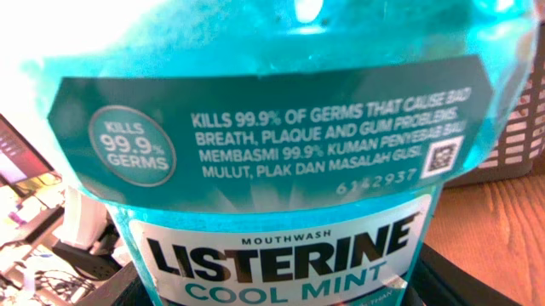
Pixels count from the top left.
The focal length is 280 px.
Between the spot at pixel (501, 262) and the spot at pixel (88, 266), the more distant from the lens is the spot at pixel (88, 266).
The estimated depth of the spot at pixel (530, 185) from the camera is 44.8 cm.
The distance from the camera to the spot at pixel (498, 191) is 46.4 cm.
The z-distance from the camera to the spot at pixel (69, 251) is 47.8 cm.
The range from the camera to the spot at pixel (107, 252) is 49.9 cm.
